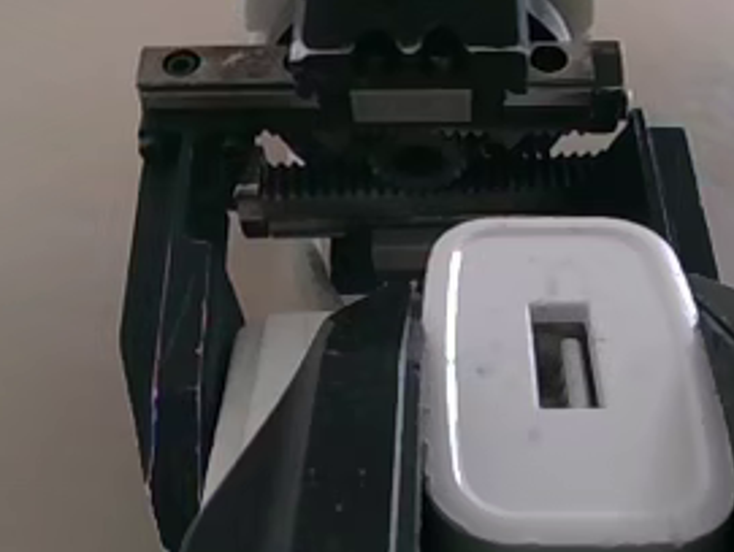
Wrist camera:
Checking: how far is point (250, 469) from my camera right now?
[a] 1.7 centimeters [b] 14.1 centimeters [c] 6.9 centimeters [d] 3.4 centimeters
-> c
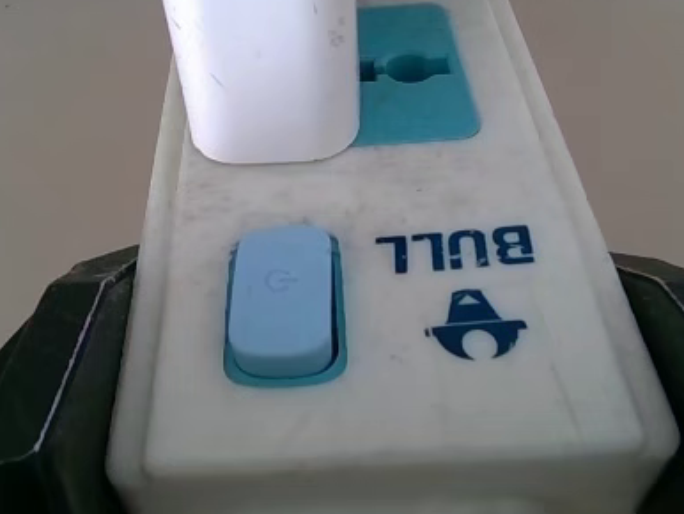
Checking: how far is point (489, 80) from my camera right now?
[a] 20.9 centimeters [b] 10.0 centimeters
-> b
